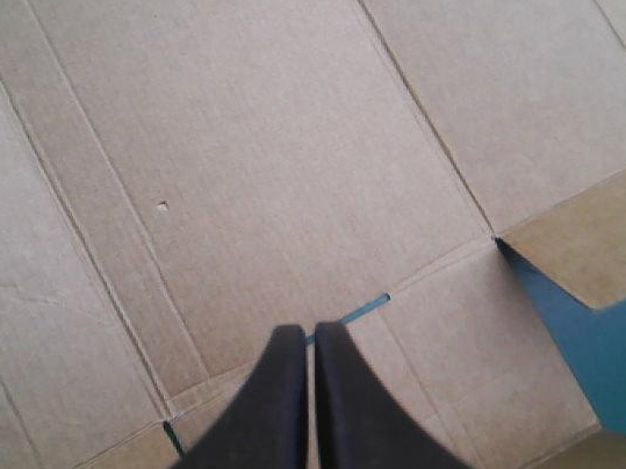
Question: At what distance from the camera does the spot at x=60, y=180 appear?
[A] 53.3 centimeters [B] 27.5 centimeters
Answer: B

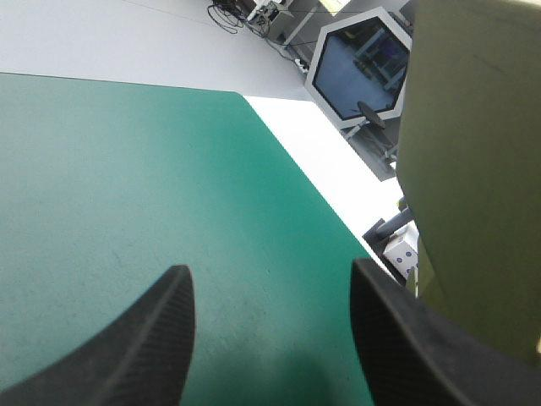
Question: At what distance from the camera does the spot at x=144, y=370 appear?
[A] 2.0 centimeters [B] 15.4 centimeters [C] 7.8 centimeters [D] 3.9 centimeters
Answer: C

